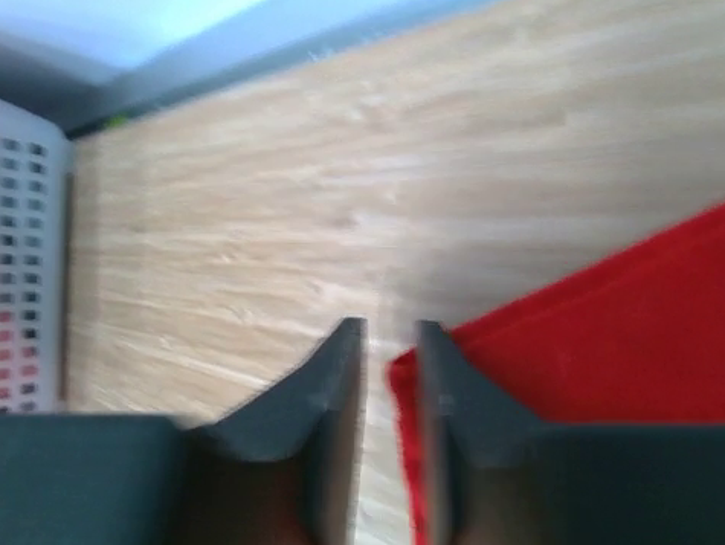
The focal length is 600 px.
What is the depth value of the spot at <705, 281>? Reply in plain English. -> Measured from the camera, the spot at <705, 281> is 10.1cm away.
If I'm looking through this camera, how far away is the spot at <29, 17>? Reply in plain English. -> The distance between the camera and the spot at <29, 17> comes out to 27.9cm.
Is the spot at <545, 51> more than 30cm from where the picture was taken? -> No
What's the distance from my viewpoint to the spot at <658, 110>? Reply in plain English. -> The camera is separated from the spot at <658, 110> by 11.0cm.
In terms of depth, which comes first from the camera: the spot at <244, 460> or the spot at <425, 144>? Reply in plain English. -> Comparing the spot at <244, 460> with the spot at <425, 144>, the nearer to the camera is the spot at <244, 460>.
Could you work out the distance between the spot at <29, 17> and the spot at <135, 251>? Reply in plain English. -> The straight-line distance between the spot at <29, 17> and the spot at <135, 251> is 11.6cm.
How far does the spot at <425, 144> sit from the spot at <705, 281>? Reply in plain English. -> Between the spot at <705, 281> and the spot at <425, 144>, the distance is 7.7cm.
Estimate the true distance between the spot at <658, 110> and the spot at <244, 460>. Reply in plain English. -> From the spot at <658, 110> to the spot at <244, 460> it is 10.3cm.
